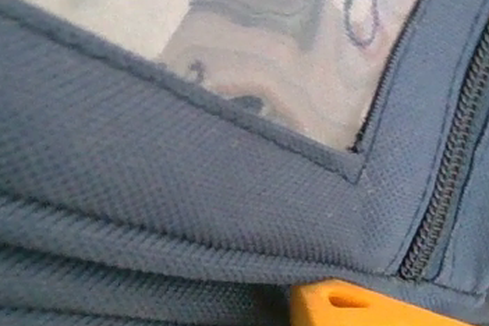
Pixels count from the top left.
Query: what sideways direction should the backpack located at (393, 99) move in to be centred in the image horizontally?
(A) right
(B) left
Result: B
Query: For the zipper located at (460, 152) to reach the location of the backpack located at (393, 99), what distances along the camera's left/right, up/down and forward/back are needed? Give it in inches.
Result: Left 0.7 inches, up 0.4 inches, back 0.4 inches
